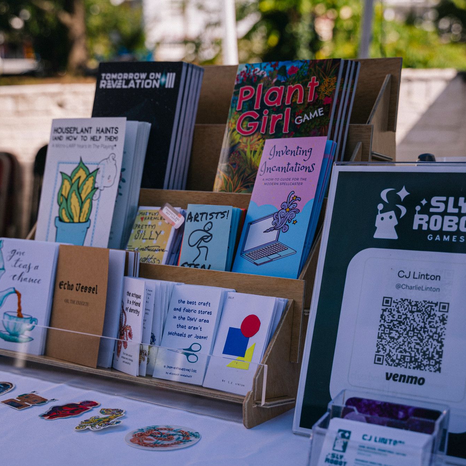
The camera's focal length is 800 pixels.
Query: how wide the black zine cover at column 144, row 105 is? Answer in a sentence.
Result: The black zine cover at column 144, row 105 has a width of 15.5 cm.
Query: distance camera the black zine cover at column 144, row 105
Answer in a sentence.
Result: The camera sees the black zine cover at column 144, row 105 at a depth of 126.9 cm.
